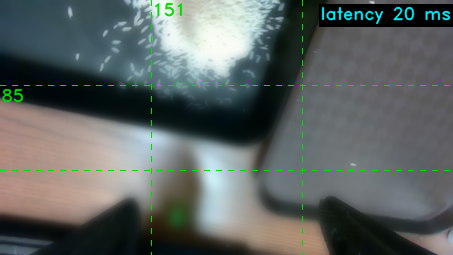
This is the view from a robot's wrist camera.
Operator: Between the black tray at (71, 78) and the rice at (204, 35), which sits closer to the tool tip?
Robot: I'd say the rice.
